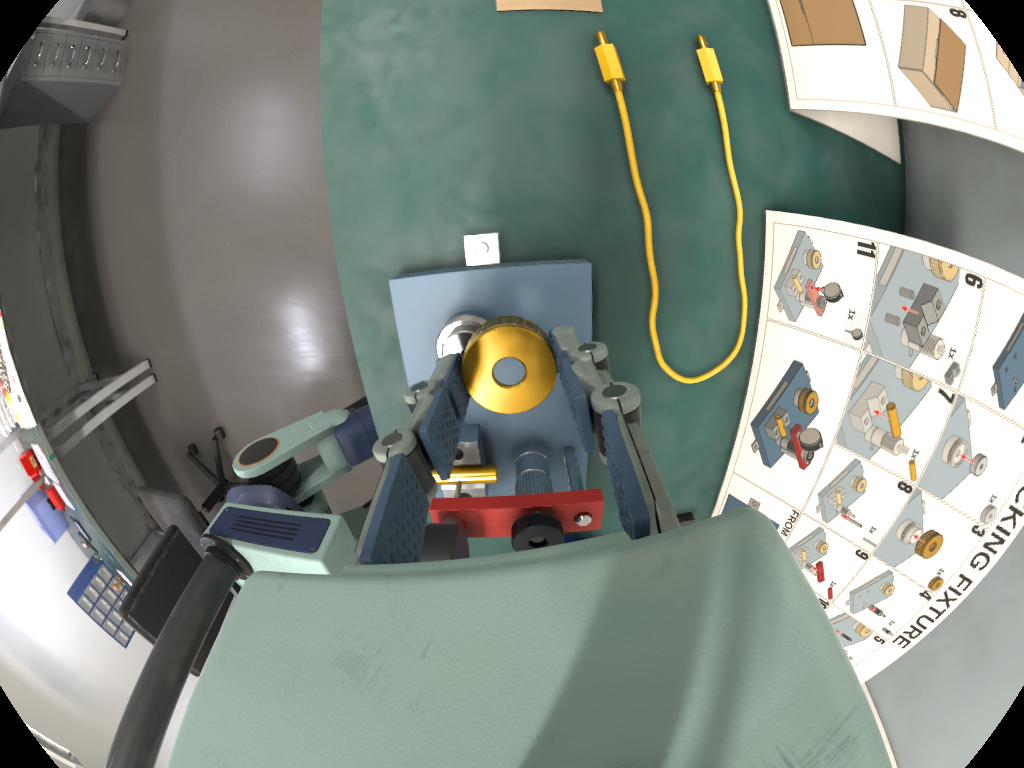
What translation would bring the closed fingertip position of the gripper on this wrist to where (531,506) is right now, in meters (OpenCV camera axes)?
(0.013, 0.078, 0.040)

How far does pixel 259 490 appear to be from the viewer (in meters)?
0.452

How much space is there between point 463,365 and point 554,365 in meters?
0.045

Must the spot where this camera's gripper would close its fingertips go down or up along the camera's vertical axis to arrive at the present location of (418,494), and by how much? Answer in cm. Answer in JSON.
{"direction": "down", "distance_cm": 4.0}

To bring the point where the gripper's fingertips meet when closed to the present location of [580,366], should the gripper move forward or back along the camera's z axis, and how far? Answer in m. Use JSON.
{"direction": "back", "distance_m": 0.036}

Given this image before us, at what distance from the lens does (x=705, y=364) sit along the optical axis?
0.271 m

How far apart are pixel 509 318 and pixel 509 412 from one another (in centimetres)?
4.9

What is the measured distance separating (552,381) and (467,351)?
4.5cm

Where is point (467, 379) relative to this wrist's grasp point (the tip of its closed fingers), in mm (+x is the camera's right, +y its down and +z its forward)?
(-21, 0, 8)

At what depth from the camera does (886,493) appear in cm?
16.2

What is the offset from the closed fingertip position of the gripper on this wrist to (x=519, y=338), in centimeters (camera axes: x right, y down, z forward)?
(0.5, -1.9, -0.1)

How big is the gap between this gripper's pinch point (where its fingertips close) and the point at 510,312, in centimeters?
7.4

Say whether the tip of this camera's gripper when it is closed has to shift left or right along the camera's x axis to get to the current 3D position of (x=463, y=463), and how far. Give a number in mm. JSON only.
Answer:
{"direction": "left", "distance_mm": 34}

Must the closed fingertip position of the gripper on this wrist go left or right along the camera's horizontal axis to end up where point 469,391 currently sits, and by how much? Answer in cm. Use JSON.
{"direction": "left", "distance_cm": 2.0}

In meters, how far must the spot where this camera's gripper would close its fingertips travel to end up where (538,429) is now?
0.109

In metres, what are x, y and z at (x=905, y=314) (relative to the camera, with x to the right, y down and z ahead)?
(0.265, -0.047, 0.131)

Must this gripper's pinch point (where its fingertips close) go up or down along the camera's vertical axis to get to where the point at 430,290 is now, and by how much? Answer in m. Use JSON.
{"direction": "up", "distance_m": 0.058}

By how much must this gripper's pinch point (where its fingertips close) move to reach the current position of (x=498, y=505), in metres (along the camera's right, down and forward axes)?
(-0.007, 0.078, 0.043)

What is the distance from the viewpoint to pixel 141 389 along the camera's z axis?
1.040m

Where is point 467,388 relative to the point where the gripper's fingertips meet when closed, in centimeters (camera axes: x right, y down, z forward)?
(-2.1, 0.5, 1.0)
